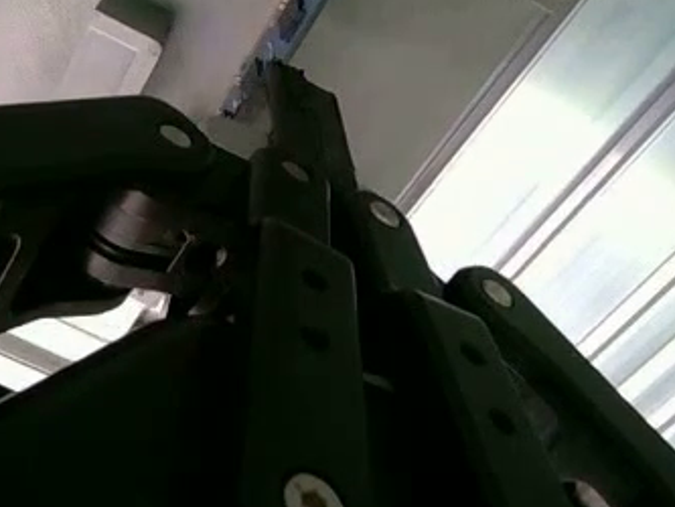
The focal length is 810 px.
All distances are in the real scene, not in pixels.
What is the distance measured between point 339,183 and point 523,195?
101mm

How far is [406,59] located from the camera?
19.3 cm

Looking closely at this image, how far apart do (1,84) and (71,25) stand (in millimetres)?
25

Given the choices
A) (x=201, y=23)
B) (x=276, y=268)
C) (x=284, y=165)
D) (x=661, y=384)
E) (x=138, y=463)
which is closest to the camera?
(x=138, y=463)

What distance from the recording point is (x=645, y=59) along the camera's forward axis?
20.2 centimetres

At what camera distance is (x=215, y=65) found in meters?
0.189

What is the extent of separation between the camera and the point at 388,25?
18.7cm

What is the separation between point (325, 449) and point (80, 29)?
14.1 cm

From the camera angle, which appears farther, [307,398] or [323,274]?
[323,274]

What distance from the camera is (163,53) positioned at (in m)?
0.187

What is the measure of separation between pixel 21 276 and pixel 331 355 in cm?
4.4

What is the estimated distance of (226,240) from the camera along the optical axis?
0.371 ft

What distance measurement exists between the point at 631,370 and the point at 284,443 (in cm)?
21.1

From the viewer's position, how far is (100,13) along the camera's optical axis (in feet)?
0.556

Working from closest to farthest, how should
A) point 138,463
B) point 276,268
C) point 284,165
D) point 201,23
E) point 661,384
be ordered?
point 138,463
point 276,268
point 284,165
point 201,23
point 661,384

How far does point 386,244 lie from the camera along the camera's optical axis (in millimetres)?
124

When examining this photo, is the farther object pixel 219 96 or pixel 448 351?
pixel 219 96

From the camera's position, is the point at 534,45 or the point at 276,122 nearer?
the point at 276,122

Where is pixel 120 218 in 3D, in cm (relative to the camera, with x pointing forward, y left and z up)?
(10.8, 3.0, 0.5)

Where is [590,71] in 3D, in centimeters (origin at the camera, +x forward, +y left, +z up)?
(20.3, -6.2, 4.5)

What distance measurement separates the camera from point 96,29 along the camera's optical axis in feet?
0.562

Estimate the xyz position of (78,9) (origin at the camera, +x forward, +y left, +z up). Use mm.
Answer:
(178, 61, 57)
